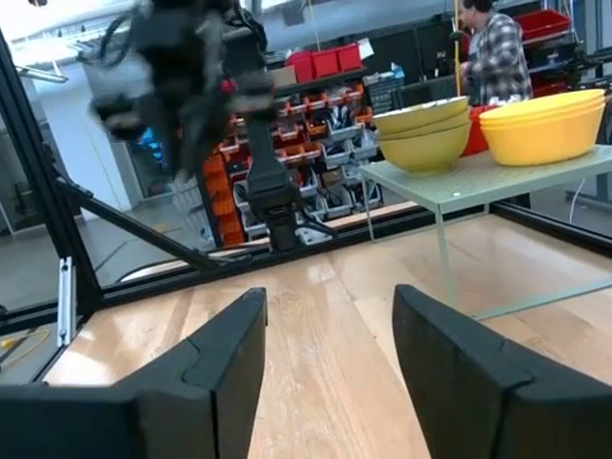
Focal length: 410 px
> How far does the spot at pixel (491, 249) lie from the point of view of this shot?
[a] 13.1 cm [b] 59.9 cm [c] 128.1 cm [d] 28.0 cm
b
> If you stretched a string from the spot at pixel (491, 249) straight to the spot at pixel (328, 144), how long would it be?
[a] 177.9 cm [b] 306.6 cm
a
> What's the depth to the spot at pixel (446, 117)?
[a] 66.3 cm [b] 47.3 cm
b
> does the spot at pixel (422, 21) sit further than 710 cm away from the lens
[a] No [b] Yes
a
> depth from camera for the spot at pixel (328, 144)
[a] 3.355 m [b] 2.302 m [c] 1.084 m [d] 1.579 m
b
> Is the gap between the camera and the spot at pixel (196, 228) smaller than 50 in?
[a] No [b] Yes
a
